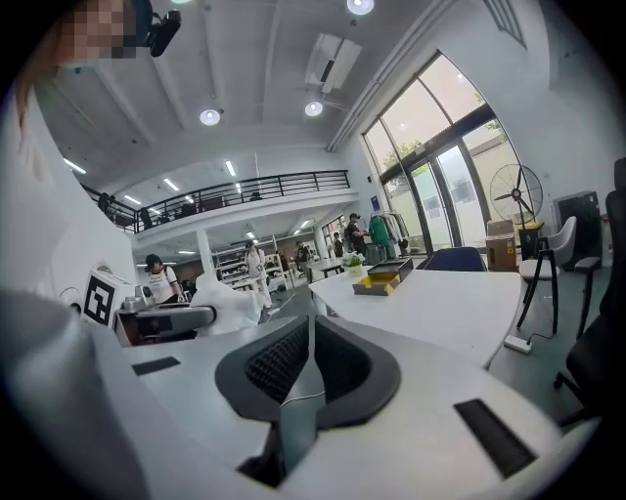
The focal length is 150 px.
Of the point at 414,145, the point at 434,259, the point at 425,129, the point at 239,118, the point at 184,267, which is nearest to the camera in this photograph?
the point at 434,259

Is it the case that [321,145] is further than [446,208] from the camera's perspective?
Yes

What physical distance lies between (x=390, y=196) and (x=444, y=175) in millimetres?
1777

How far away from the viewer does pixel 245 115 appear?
3.960 meters

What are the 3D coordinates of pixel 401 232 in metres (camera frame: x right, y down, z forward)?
(2.281, -0.297, 3.518)

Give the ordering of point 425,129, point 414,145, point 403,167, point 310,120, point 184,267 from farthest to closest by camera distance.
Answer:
1. point 184,267
2. point 310,120
3. point 403,167
4. point 414,145
5. point 425,129

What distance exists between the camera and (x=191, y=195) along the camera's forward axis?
13.352 ft

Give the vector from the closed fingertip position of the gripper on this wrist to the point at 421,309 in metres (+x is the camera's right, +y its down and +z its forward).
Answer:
(0.359, 0.160, 0.295)

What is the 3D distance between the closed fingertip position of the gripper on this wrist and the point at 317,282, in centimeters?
114.8

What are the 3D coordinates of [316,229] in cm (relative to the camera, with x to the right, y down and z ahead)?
(12.0, -63.7, 650.6)

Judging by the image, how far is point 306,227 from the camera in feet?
22.301

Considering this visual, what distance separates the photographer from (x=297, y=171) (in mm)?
4946

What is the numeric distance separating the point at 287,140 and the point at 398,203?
4540 mm

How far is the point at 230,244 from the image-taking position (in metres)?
6.448

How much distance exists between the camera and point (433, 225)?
10.108 feet

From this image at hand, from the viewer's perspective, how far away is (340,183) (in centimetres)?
532.3

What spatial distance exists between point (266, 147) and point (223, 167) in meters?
2.201

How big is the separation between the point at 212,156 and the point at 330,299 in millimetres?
6077

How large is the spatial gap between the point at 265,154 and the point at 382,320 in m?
5.926

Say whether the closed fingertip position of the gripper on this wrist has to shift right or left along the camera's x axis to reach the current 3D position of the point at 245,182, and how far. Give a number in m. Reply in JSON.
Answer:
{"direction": "left", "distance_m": 2.229}

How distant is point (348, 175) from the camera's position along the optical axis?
5.339 m

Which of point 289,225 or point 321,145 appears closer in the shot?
point 321,145

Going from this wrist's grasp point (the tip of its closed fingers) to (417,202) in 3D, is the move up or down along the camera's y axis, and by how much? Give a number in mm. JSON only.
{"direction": "up", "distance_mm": 1143}

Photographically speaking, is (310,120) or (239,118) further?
(310,120)

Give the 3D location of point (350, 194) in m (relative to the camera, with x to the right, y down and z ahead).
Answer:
(1.318, -1.772, 5.059)

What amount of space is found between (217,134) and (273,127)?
212.4 cm

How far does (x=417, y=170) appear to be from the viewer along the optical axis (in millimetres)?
3111
